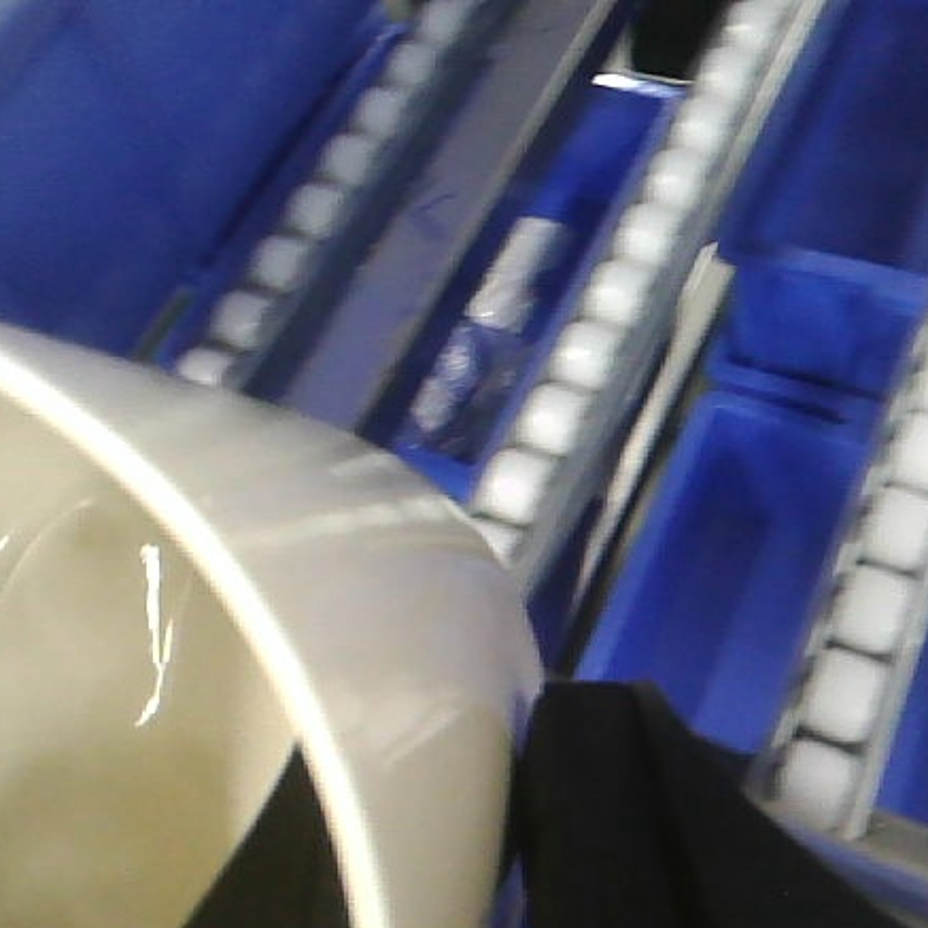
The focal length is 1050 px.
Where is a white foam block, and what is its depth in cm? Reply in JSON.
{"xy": [848, 684], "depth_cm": 36.5}
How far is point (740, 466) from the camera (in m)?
0.94
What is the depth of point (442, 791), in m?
0.09
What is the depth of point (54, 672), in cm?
16.1
